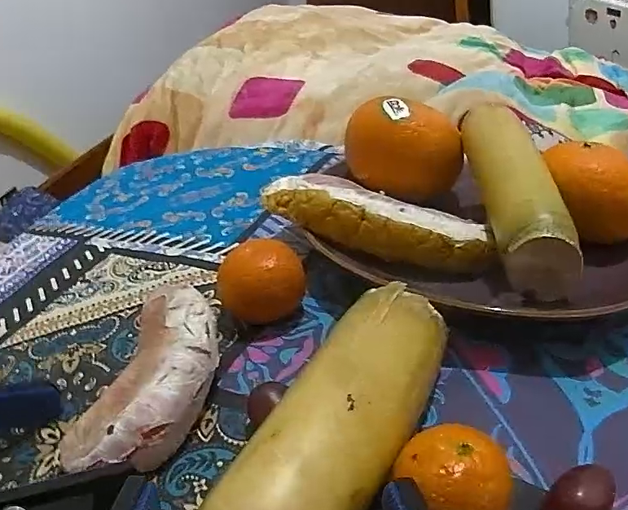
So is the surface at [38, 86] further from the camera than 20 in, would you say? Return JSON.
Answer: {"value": true}
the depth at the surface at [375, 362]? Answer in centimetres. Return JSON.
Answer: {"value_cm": 13.7}
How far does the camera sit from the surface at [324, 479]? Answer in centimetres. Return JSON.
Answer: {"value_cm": 10.9}
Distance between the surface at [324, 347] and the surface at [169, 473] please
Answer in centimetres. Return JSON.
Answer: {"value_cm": 6.5}
